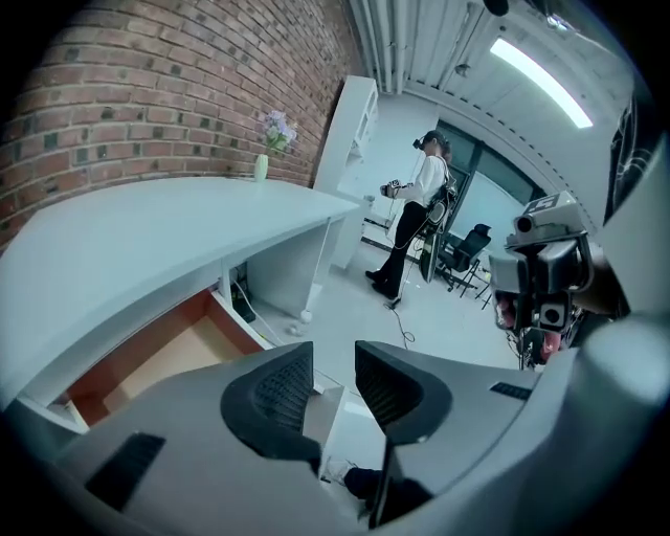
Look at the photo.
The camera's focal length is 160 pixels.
(1) Estimate how far the point at <327, 283> lies from the point at <454, 335> in the physical scene. Roughly is fine.
Solution: 1.5 m
(2) I need to know which is nearer the camera, the point at <370, 163> or the point at <332, 268>.
Solution: The point at <332, 268>
(3) Depth to the point at <468, 356>, please. Roughly is fine.
Solution: 1.1 m
(4) which is nearer, the point at <327, 283> or the point at <400, 340>
Solution: The point at <400, 340>
(5) The point at <454, 335> vs the point at <471, 184>: is the first one farther from the camera? Answer yes or no.
Solution: No
